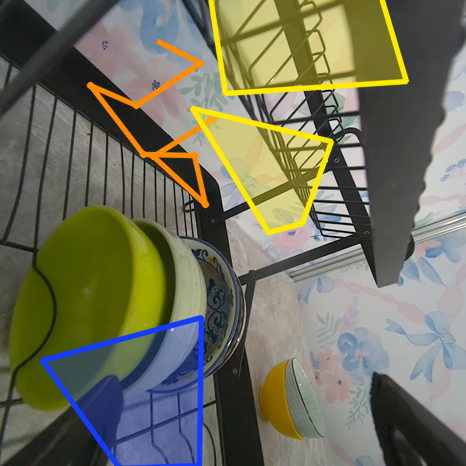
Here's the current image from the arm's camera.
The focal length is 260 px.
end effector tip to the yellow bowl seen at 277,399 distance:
35.1 cm.
